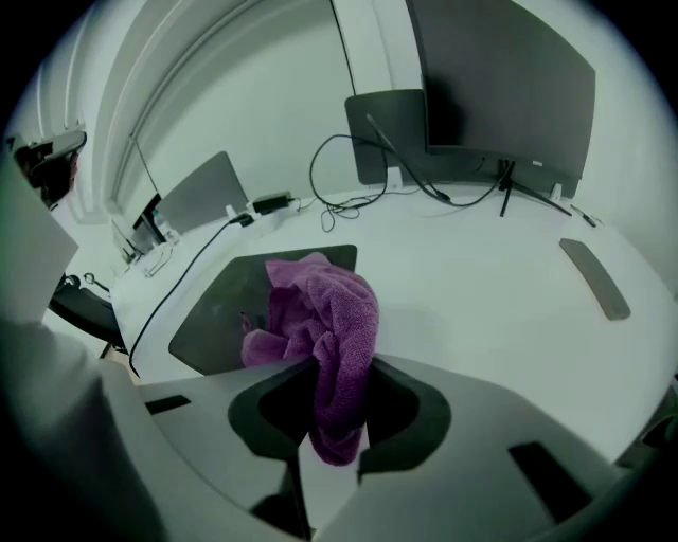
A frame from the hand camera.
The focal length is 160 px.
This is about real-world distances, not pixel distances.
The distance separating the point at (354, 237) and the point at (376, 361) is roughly 21.1 cm.
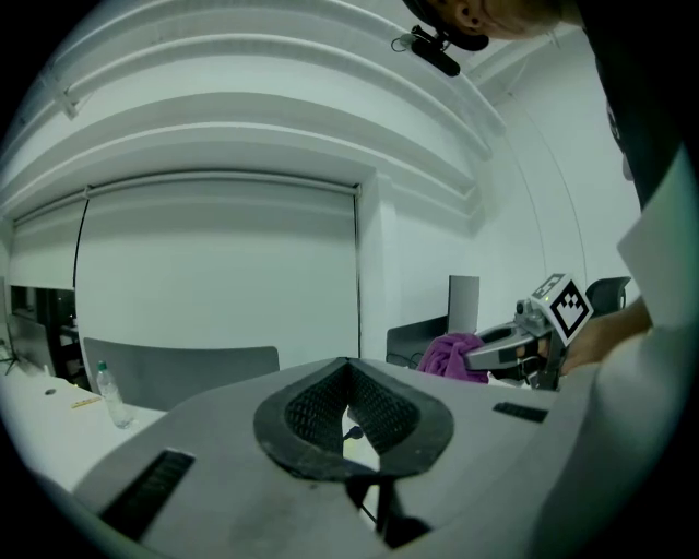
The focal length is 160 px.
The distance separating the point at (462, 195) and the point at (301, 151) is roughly 134.3 cm.
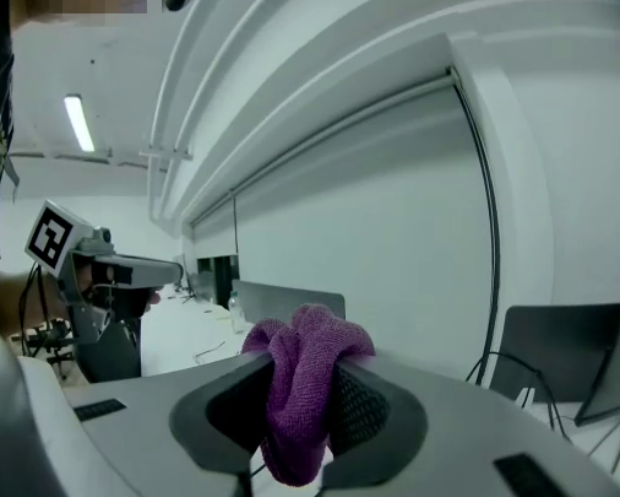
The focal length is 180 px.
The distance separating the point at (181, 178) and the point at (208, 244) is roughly 88.3 cm.
